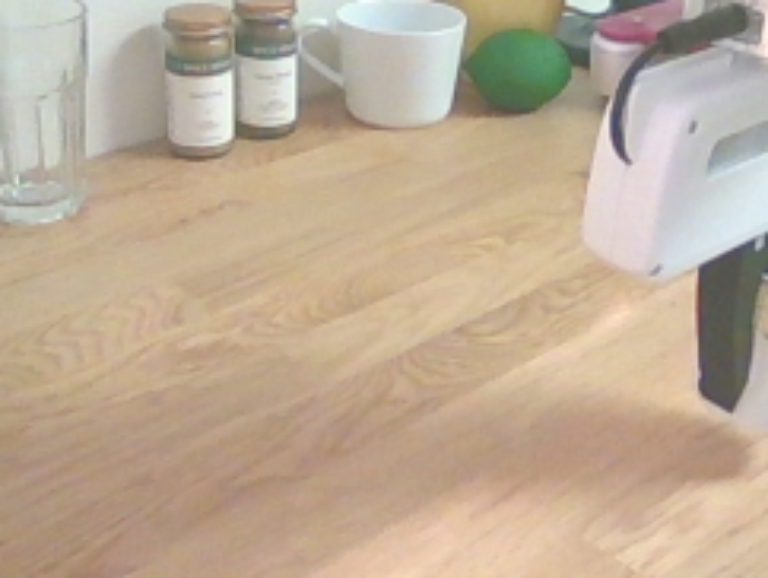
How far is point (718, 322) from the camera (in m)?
0.548
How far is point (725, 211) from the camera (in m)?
0.480
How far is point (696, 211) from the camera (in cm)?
46.6
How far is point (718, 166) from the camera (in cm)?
46.6
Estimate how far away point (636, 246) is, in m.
0.457
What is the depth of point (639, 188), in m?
0.450
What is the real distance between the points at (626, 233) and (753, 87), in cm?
7.2
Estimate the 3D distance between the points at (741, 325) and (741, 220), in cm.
6.8
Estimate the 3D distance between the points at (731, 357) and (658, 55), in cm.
17.3
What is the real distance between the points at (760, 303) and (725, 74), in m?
0.134
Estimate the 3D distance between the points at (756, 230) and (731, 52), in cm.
8.6
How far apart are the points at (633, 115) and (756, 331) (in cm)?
15.6
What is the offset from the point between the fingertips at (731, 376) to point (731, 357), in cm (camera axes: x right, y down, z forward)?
-0.5, -1.1, -2.1
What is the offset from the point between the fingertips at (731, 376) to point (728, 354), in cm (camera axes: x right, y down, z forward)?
-0.7, -1.3, -2.0
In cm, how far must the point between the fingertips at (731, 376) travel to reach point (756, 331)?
3.4
